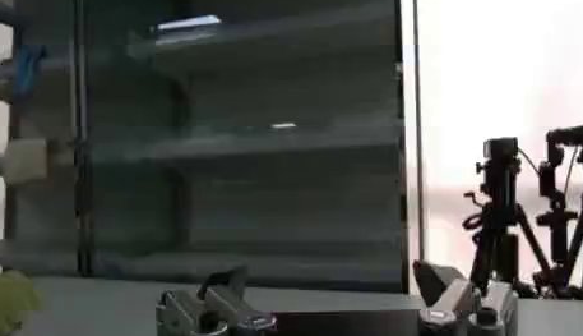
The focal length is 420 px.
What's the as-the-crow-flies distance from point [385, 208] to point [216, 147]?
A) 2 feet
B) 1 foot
A)

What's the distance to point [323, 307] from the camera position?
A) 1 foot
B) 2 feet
B)

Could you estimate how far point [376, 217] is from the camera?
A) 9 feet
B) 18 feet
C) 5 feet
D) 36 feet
C)

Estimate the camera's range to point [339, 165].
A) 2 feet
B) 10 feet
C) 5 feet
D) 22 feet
C)

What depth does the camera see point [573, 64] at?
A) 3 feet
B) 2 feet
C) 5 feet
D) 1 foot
C)

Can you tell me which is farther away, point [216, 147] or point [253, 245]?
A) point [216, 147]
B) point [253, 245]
B)

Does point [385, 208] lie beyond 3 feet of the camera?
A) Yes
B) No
A)

